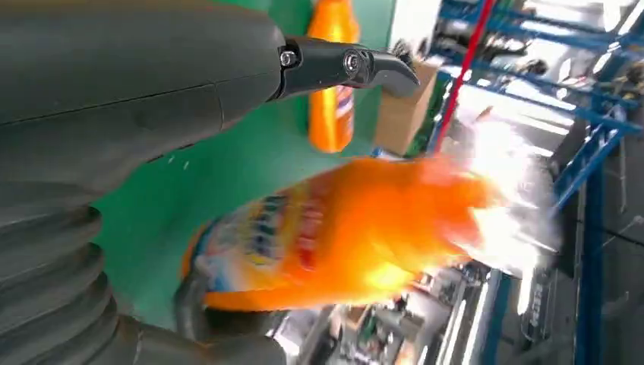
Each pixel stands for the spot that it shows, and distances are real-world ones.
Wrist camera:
Going straight from the spot at pixel column 406, row 55 to the spot at pixel column 295, row 30 covers 19.9 in.
The spot at pixel column 108, row 235 appears at a camera distance of 12.4 in.
Measured from the camera, the spot at pixel column 295, row 30 is 17.4 in away.
Looking through the camera, the spot at pixel column 184, row 235 is about 16.3 in away.
The spot at pixel column 627, row 49 is at a depth of 61.7 in.
The vector from the spot at pixel column 627, row 49 to the spot at pixel column 108, row 235 has a length of 86.9 in.
Relative to the camera, the spot at pixel column 406, row 55 sits at a depth of 33.9 in.
